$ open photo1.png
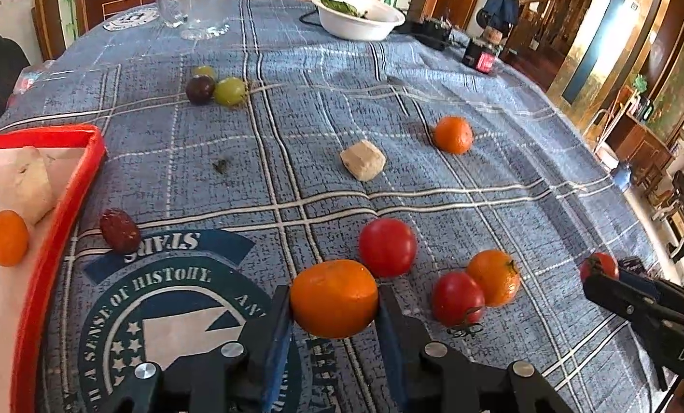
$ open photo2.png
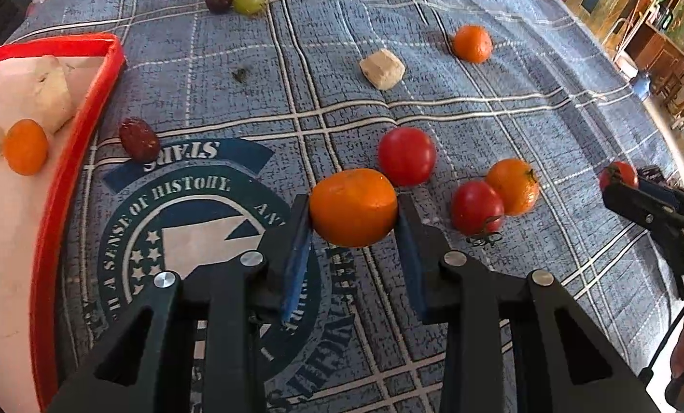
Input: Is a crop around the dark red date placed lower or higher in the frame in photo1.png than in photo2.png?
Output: Lower.
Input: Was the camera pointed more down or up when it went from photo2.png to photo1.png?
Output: Up.
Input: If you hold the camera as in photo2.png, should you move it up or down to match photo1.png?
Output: Up.
